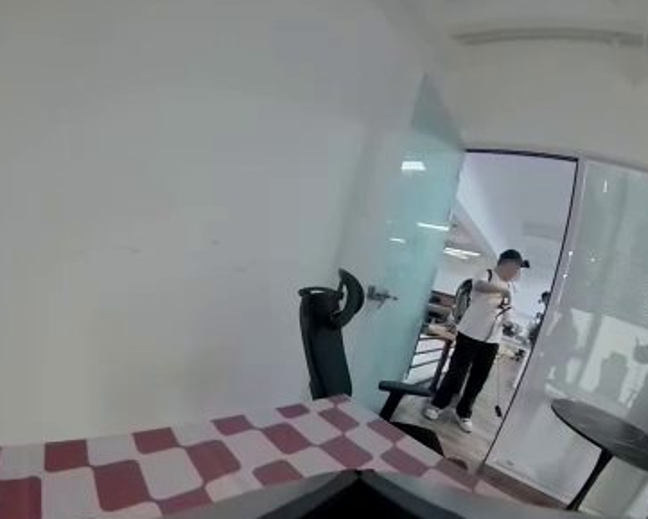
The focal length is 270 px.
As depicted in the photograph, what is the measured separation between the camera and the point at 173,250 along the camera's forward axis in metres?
0.866

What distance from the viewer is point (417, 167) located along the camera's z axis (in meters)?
1.618

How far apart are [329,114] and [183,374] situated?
4.026 feet

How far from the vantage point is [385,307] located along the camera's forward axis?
158.5 cm

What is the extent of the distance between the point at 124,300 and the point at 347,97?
1.230 m

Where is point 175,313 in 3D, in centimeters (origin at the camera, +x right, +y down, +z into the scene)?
(-51.5, 16.2, 87.8)

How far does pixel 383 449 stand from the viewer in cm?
41.7

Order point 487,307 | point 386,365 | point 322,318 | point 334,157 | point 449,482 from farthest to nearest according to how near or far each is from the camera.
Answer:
point 487,307 → point 386,365 → point 334,157 → point 322,318 → point 449,482

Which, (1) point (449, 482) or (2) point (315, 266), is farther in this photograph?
(2) point (315, 266)

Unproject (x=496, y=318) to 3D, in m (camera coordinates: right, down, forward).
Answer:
(1.488, 0.449, 2.032)

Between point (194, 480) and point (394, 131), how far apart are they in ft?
5.577

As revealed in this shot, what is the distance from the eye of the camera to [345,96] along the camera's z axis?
125.5 centimetres

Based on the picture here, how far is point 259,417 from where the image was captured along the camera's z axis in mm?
463

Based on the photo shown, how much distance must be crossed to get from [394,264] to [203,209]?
1.067 meters

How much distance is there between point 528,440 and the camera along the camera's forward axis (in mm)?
1287

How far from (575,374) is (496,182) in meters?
1.745

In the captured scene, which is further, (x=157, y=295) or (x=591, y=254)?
(x=591, y=254)

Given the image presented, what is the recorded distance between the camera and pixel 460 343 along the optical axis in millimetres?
2153

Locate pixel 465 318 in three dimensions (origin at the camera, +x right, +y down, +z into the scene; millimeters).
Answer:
(1259, 482, 2172)

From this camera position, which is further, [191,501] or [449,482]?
[449,482]

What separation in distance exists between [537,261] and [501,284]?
42.5 centimetres

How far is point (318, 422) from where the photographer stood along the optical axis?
48.3 cm

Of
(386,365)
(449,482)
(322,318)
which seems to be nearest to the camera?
(449,482)
